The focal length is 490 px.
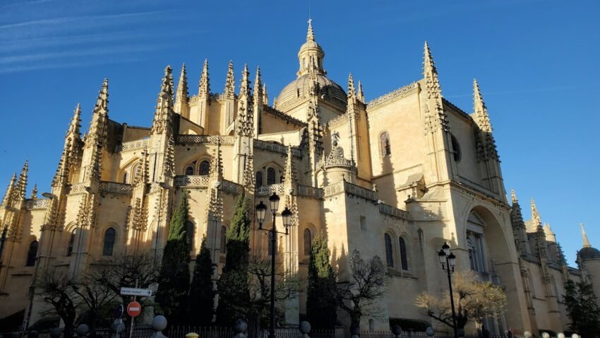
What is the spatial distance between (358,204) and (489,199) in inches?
610

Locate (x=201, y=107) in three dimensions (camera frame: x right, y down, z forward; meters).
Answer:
(-8.45, -5.30, 42.28)

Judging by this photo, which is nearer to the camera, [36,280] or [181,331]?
[181,331]

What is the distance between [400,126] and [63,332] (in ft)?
93.2

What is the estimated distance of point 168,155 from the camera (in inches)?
1188

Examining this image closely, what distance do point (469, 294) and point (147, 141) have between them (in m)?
23.0

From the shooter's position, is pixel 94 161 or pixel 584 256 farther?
pixel 584 256

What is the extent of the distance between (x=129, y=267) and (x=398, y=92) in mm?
27393

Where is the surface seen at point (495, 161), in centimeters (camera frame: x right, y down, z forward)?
(1746, -66, 4391)

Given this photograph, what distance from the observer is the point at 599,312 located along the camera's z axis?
41750 mm

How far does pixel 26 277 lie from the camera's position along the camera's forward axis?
102 ft

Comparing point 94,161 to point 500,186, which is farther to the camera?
point 500,186

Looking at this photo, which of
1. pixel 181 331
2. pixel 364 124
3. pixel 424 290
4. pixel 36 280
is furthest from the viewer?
pixel 364 124

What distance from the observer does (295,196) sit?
1144 inches

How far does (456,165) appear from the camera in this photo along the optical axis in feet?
132

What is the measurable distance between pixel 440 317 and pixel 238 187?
15446mm

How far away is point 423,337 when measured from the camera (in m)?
27.2

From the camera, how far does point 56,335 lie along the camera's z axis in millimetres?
19891

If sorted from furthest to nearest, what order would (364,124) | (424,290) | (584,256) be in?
(584,256) > (364,124) > (424,290)

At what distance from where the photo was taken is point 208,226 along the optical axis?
88.7 feet

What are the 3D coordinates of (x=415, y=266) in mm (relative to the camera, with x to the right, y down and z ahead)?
(8063, 6830, 34406)

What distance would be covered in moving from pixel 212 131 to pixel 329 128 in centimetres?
1026

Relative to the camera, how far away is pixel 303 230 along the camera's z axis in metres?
30.1
